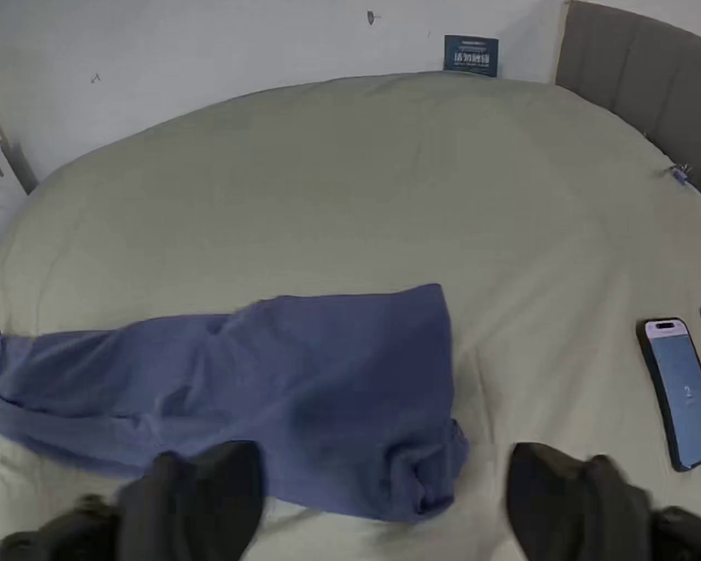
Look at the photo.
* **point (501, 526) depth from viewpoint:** 5.6 in.
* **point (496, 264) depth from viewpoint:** 10.7 in.
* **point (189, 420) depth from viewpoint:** 8.1 in.
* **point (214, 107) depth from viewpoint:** 32.1 in.
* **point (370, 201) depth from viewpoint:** 13.9 in.
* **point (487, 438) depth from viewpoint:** 7.2 in.
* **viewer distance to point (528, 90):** 24.1 in.
